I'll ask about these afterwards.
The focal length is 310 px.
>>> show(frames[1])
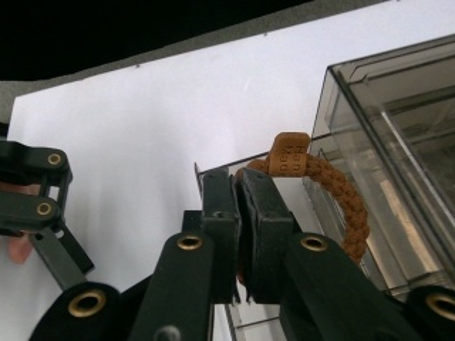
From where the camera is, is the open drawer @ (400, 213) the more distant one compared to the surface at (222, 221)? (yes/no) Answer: Yes.
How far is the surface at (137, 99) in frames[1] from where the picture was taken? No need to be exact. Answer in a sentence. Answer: The surface at (137, 99) in frames[1] has a depth from the camera of 271 mm.
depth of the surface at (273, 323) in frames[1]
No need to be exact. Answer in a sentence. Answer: The camera's distance to the surface at (273, 323) in frames[1] comes out to 177 mm.
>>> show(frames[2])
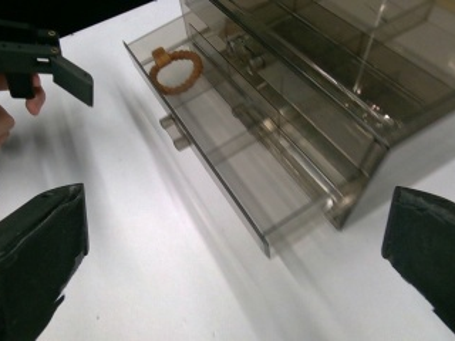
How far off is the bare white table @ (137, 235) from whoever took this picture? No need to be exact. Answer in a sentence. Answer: The distance from the camera to the bare white table @ (137, 235) is 246 mm.
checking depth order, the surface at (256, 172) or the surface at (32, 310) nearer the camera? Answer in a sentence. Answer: From the camera's viewpoint, the closer of the surface at (256, 172) and the surface at (32, 310) is the surface at (32, 310).
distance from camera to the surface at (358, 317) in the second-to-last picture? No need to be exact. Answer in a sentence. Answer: From where the picture was taken, the surface at (358, 317) in the second-to-last picture is about 52 mm away.
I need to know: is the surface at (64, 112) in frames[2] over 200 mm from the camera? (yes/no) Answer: Yes.
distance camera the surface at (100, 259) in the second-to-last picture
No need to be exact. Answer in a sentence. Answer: The surface at (100, 259) in the second-to-last picture lies at roughly 205 mm from the camera.
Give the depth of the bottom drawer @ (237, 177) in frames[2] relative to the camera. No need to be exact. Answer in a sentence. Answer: From where the picture was taken, the bottom drawer @ (237, 177) in frames[2] is about 267 mm away.
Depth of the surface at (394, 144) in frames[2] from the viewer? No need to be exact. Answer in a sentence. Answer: The distance from the camera to the surface at (394, 144) in frames[2] is 153 mm.
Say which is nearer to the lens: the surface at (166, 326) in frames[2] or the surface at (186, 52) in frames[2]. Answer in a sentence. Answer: Between the surface at (166, 326) in frames[2] and the surface at (186, 52) in frames[2], the one that comes first in depth is the surface at (166, 326) in frames[2].
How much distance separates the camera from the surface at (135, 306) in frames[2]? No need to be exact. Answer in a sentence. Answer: The camera sees the surface at (135, 306) in frames[2] at a depth of 217 mm.
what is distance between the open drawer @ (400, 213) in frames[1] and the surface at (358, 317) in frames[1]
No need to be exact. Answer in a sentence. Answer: Between the open drawer @ (400, 213) in frames[1] and the surface at (358, 317) in frames[1], the distance is 69 mm.
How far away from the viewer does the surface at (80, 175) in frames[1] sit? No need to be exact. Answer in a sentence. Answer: The surface at (80, 175) in frames[1] sits 240 mm from the camera.
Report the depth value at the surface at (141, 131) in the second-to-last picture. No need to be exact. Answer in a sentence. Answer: Measured from the camera, the surface at (141, 131) in the second-to-last picture is 254 mm away.
